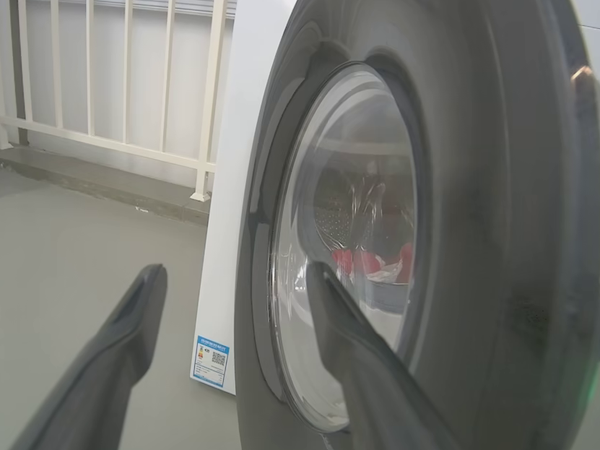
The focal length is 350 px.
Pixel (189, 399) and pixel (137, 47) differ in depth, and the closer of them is pixel (189, 399).
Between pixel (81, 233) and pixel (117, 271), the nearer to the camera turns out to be pixel (117, 271).
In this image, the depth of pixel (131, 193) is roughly 1.47 meters.
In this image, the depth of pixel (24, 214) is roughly 1.27 meters.
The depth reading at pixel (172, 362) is 0.75 meters.
